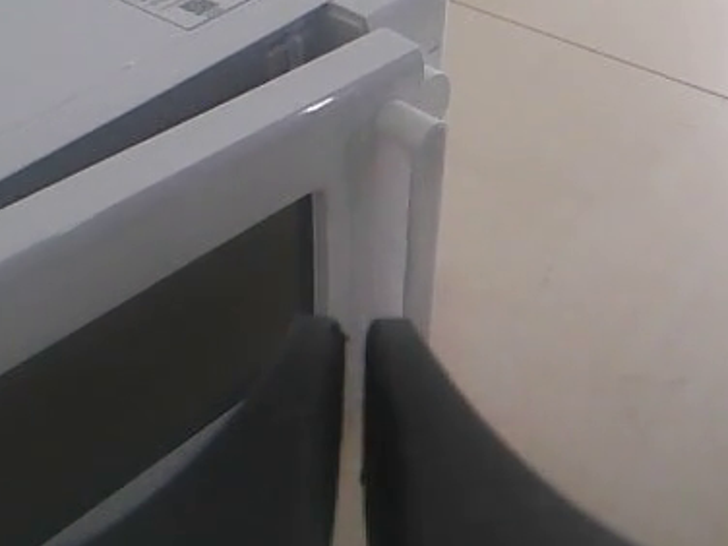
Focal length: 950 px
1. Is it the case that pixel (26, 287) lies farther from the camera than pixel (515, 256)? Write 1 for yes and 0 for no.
0
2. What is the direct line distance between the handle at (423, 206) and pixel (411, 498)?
15.2 inches
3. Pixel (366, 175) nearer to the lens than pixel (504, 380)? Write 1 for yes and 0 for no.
1
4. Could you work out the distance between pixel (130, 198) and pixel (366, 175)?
5.0 inches
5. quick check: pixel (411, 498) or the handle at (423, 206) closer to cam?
pixel (411, 498)
